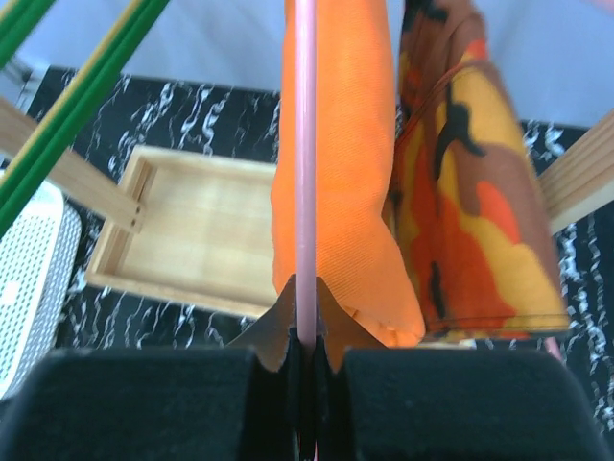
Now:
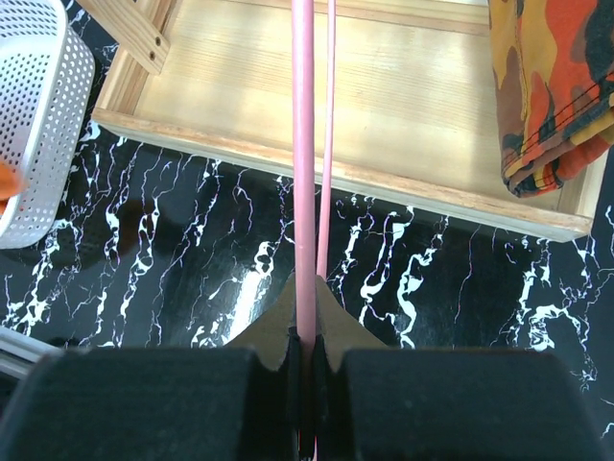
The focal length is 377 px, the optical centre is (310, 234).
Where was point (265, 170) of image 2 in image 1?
[231, 315]
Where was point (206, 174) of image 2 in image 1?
[182, 317]
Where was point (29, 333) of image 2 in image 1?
out of view
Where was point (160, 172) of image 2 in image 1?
[142, 317]
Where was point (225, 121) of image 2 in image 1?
[197, 273]
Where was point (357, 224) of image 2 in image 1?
hidden
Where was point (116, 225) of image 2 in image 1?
hidden
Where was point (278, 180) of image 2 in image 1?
[242, 320]
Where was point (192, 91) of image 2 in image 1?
[167, 248]
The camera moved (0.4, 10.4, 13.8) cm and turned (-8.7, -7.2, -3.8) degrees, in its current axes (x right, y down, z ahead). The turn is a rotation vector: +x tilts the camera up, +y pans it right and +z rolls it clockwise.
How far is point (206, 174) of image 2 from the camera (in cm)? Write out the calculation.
In image 1: (182, 317)
Lens distortion: small
Without the rotation = (182, 317) rotated by (8.7, 7.2, 3.8) degrees = (232, 250)
Parallax in y = 250 − 174 = 76 px
Pixels from centre = 250 − 234 = 16 px
Depth = (focal length × move down − pixels from centre × move ahead) / parallax = (377 × 10.4 − 16 × 13.8) / 76 = (3920.8 − 220.8) / 76 = 3700 / 76 = 48.7 cm
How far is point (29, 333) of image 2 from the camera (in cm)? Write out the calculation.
In image 1: out of view, so can't triangulate
Depth ≈ 48.6 cm
